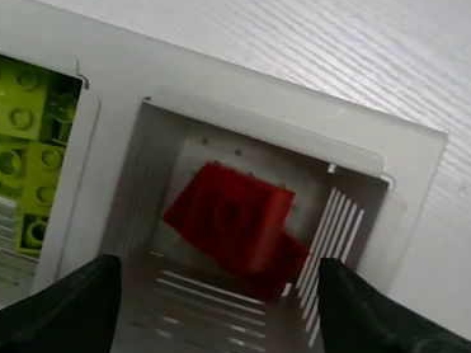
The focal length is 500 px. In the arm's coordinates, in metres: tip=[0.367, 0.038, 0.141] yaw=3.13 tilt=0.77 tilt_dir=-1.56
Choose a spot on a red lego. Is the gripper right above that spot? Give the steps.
Red lego: at (232, 226)
Spot straight below the gripper: (227, 235)
Error right in the image ≈ 0.002 m
Error up in the image ≈ 0.004 m
Image right, in the arm's axes = (cos(yaw), sin(yaw)) = (cos(3.13), sin(3.13)) = (-1.000, 0.012)
Image up, in the arm's axes = (-sin(yaw), cos(yaw)) = (-0.012, -1.000)
Move = error right · image right + error up · image up = 0.002 · (-1.000, 0.012) + 0.004 · (-0.012, -1.000) = (-0.002, -0.004) m
Target = tip + move = (0.367, 0.038) + (-0.002, -0.004) = (0.365, 0.034) m
Distance to move = √((-0.002)² + (-0.004)²) = 0.004 m
Lined up (within 0.02 m)? 0.004 < 0.02, so yes
